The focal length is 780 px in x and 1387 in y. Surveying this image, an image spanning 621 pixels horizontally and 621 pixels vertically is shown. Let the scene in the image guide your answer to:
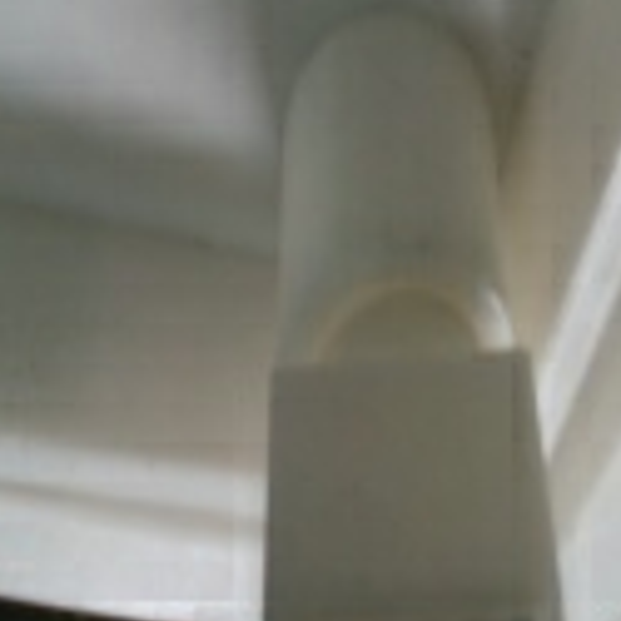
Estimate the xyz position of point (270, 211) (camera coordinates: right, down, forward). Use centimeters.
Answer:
(-0.7, -0.9, 13.3)

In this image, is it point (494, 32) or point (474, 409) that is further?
point (494, 32)

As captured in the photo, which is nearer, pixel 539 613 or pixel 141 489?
pixel 539 613

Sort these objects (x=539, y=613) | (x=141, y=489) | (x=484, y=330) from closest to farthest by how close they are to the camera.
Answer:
1. (x=539, y=613)
2. (x=484, y=330)
3. (x=141, y=489)

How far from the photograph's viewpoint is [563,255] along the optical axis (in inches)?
4.26

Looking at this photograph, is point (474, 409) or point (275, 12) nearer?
point (474, 409)

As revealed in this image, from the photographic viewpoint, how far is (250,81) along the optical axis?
12.0 centimetres

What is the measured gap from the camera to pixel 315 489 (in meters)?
0.090

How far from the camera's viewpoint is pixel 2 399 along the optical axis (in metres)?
0.120

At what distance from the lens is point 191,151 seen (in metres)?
0.127

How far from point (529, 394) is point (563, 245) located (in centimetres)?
2.1

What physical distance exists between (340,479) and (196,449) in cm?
4.0

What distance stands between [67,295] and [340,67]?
1.93 inches

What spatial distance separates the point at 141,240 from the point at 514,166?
62 mm

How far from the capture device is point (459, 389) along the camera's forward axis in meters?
0.093

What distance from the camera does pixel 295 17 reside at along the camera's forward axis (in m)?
0.115

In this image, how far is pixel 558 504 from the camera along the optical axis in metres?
0.125

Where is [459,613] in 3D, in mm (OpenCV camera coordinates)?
(16, 18, 83)

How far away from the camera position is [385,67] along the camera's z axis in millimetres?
111

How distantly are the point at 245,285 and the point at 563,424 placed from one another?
0.054 metres

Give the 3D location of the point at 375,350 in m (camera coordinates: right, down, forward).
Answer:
(0.009, 0.003, 0.104)

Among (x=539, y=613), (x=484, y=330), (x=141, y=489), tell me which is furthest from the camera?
(x=141, y=489)
